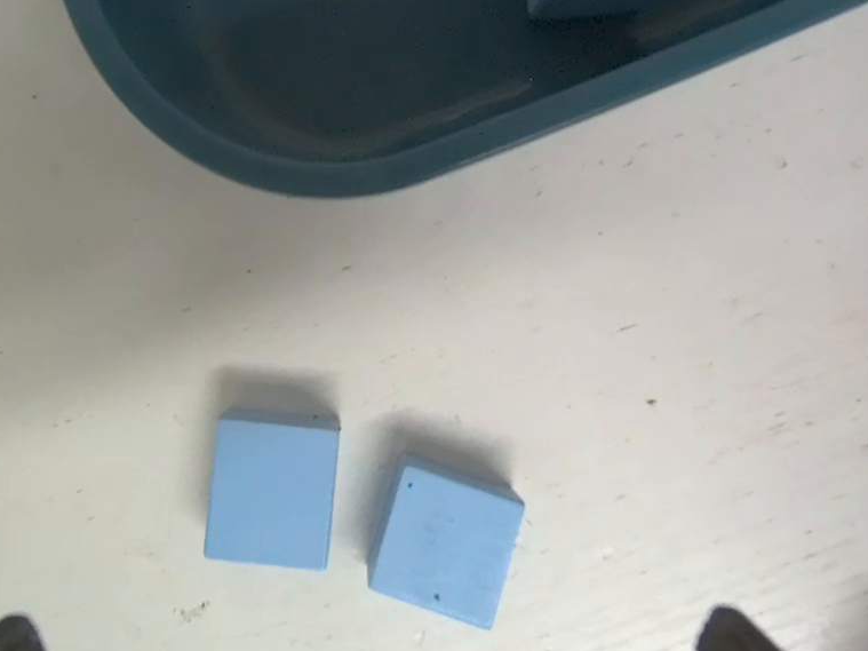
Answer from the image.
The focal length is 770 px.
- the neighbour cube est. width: 3.1cm.
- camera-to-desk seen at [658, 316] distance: 19.7cm.
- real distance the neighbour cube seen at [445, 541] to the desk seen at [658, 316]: 7.5cm.
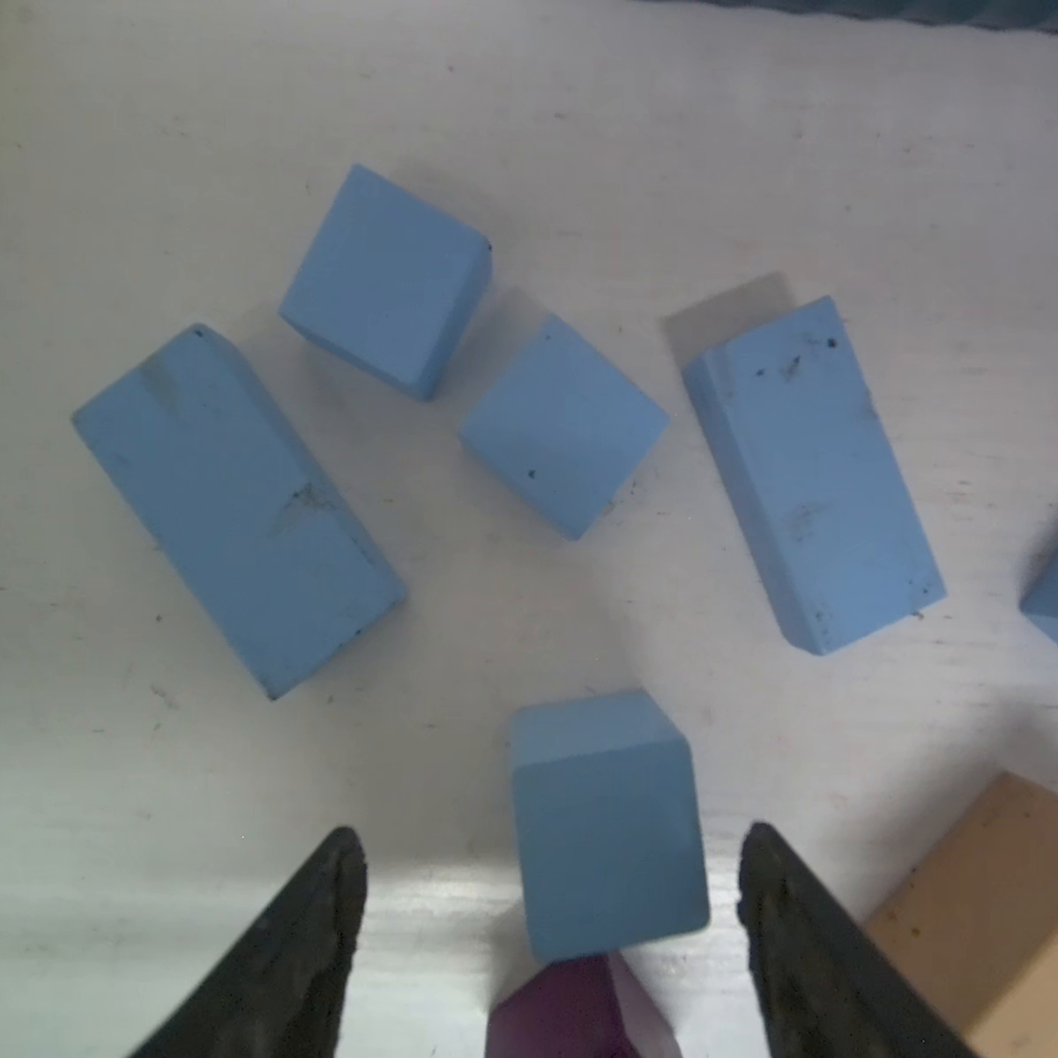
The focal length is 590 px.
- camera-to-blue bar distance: 10.7cm.
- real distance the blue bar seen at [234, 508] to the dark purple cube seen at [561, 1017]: 10.4cm.
